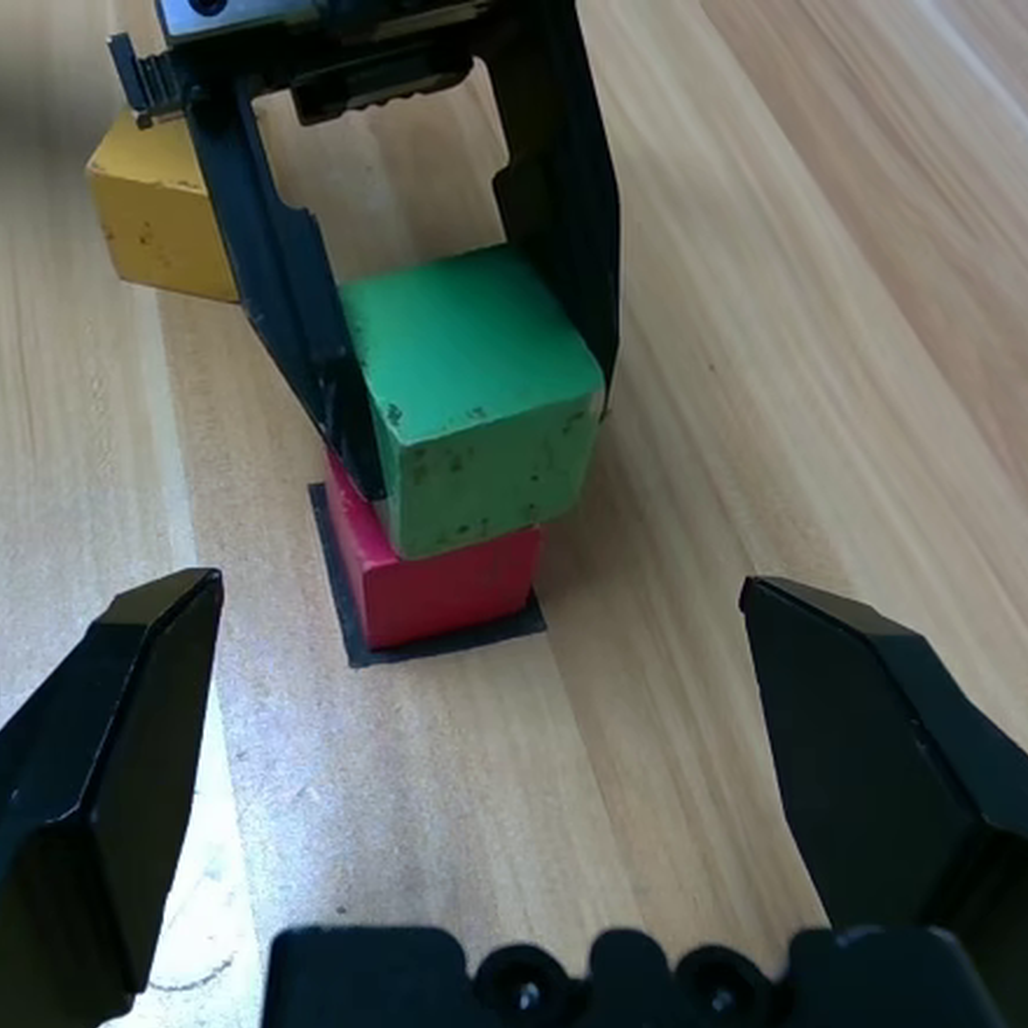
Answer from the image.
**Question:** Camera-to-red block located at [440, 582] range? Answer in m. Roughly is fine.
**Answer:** 0.21

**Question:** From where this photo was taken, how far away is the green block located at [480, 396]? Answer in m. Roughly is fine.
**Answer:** 0.17

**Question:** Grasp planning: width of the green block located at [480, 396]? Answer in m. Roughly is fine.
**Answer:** 0.04

